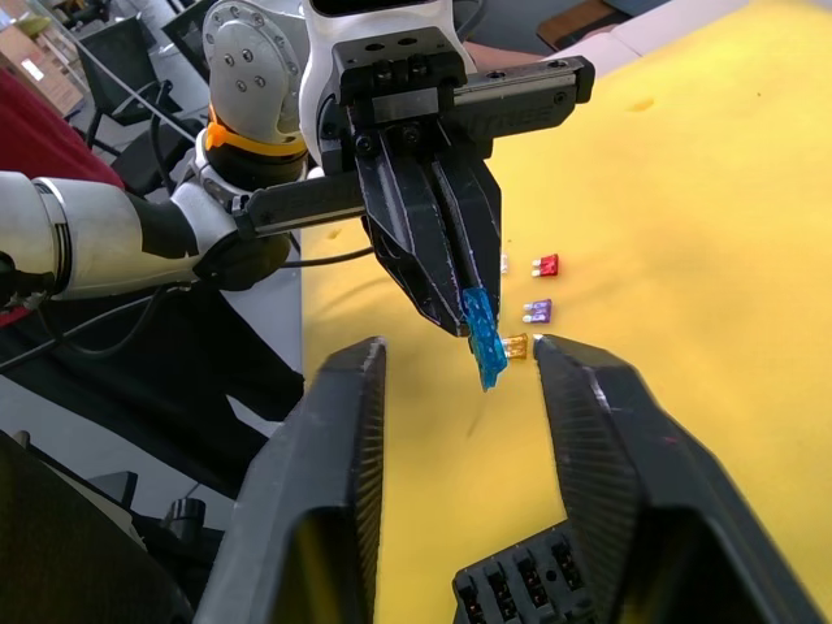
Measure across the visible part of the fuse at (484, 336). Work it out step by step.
Physical span ~ 2.0 cm
Edges: (470, 287), (496, 378)
Span in the image = sqrt((496 - 470)**2 + (378 - 287)**2) = 95 px
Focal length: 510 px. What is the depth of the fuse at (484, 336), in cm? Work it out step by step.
Distance = focal length * physical span / span in the image = 510 * 2.0 / 95 = 10.7 cm
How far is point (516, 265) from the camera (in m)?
0.39
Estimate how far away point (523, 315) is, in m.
0.36
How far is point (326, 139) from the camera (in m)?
0.17
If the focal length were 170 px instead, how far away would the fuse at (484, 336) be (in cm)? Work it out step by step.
Distance = focal length * physical span / span in the image = 170 * 2.0 / 95 = 3.6 cm
